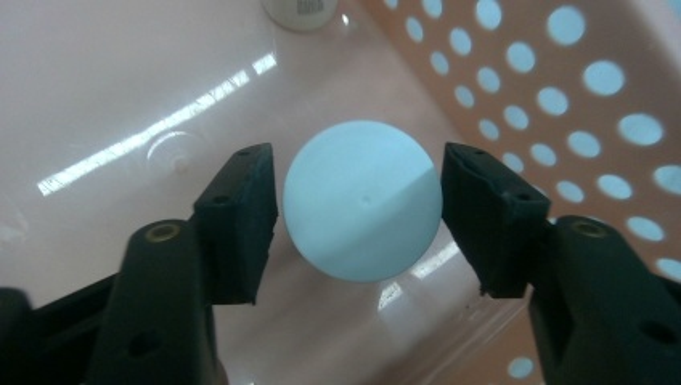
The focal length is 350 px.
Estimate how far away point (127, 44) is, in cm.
13.3
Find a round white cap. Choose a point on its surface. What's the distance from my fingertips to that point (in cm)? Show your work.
Where the fingertips would meet: at (356, 177), depth ≈ 10.8 cm
Round white cap: at (362, 199), depth ≈ 8.6 cm
Ahead = object depth - fingertip depth = 8.6 - 10.8 = -2.2 cm
Right of the fingertips ≈ 0.0 cm
Down from the fingertips ≈ 0.6 cm
Total distance = √(ahead² + right² + down²) = √((-2.2)² + 0.0² + 0.6²) = 2.3 cm
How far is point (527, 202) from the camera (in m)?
0.071
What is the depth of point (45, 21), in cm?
13.0
